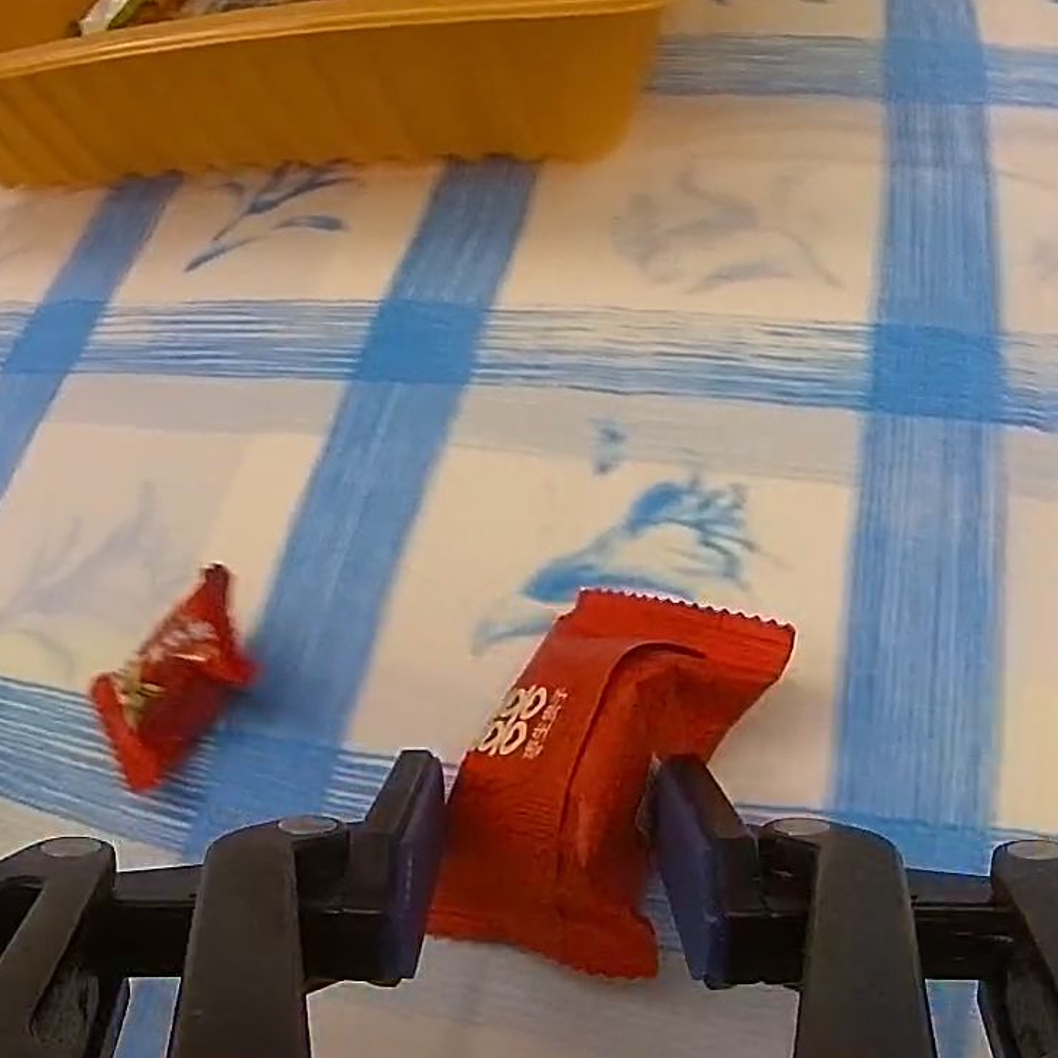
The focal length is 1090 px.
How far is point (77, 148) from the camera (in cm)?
29.1
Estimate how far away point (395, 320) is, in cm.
25.5
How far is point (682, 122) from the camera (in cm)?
27.6
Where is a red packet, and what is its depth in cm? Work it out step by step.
Location: (162, 698)
Edge pixels: (144, 644), (218, 718)
Size in pixels = sqrt((218 - 144)**2 + (718 - 644)**2) = 105 px
Actual size ~ 2.0 cm
Distance from the camera = focal length * actual size / size in pixels = 1090 * 2.0 / 105 = 20.8 cm
